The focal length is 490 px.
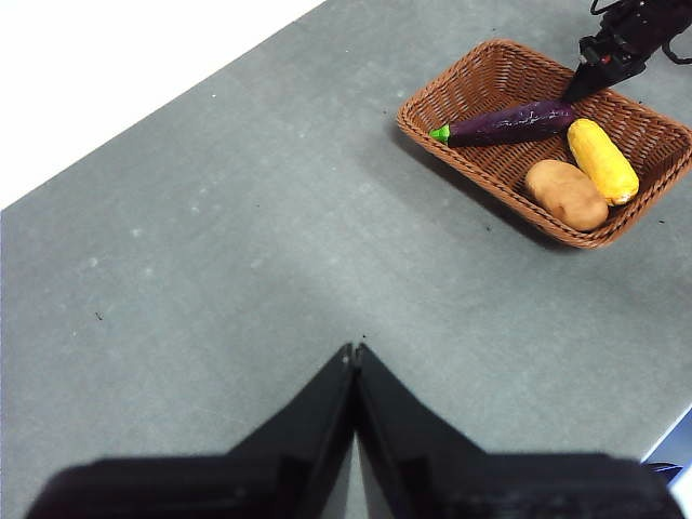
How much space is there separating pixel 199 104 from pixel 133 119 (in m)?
0.10

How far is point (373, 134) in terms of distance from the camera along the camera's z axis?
67.8 cm

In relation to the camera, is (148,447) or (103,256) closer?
(148,447)

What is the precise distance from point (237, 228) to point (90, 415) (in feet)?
0.88

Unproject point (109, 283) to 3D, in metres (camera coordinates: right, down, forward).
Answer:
(-0.307, 0.029, 0.620)

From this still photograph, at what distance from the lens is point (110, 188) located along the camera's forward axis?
27.93 inches

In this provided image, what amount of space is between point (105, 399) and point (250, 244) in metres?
0.23

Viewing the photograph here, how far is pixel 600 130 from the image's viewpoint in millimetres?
531

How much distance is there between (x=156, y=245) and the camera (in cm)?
64.0

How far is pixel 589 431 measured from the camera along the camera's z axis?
17.27 inches

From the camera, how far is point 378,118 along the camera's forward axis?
69.2 cm

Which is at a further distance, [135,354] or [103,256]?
[103,256]

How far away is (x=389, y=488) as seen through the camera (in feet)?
0.26

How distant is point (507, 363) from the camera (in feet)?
1.58

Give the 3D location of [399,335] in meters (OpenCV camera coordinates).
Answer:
(0.048, 0.080, 0.517)

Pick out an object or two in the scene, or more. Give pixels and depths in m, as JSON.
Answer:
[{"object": "orange-brown potato", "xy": [564, 195], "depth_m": 0.495}, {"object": "purple eggplant", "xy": [507, 123], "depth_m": 0.569}]

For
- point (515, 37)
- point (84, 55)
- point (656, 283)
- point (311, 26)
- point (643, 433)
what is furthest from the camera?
point (311, 26)

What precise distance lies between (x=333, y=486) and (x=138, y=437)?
1.595 feet
